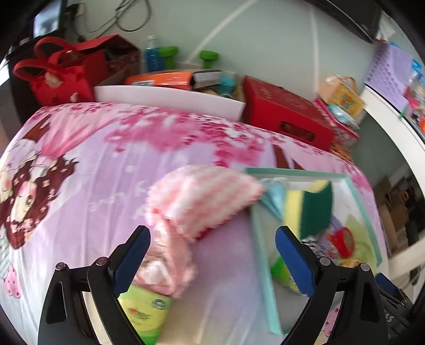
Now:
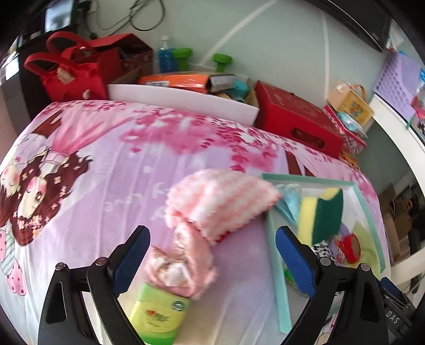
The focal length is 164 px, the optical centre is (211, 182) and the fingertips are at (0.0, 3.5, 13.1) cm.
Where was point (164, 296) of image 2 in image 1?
[145, 295]
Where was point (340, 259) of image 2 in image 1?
[332, 255]
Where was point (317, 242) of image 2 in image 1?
[304, 238]
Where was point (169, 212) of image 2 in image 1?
[149, 210]
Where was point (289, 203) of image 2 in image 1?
[274, 197]
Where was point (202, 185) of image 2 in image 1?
[180, 181]
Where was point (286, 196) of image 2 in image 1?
[271, 190]
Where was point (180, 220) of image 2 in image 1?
[158, 217]
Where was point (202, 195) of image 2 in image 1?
[179, 191]
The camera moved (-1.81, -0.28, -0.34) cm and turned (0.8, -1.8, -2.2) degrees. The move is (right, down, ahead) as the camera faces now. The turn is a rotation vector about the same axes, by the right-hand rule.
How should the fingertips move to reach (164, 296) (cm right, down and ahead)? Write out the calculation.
Same point in image 1: (145, 295)
Lens distortion: too large to triangulate
Estimated depth ≈ 11.7 cm
Right of the camera ≈ -4.2 cm
Down from the camera ≈ 10.3 cm
From the fingertips = (right, down, depth) - fingertips = (-4.2, 10.3, 11.7) - (0.0, 3.5, 13.1) = (-4.2, 6.8, -1.4) cm
Would the fingertips close on that exact spot? no
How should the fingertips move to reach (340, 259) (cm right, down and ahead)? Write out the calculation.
Same point in image 1: (332, 255)
Lens distortion: too large to triangulate
Estimated depth ≈ 17.4 cm
Right of the camera ≈ 20.0 cm
Down from the camera ≈ 12.1 cm
From the fingertips = (right, down, depth) - fingertips = (20.0, 12.1, 17.4) - (0.0, 3.5, 13.1) = (20.0, 8.6, 4.3) cm
Would the fingertips close on that exact spot? no
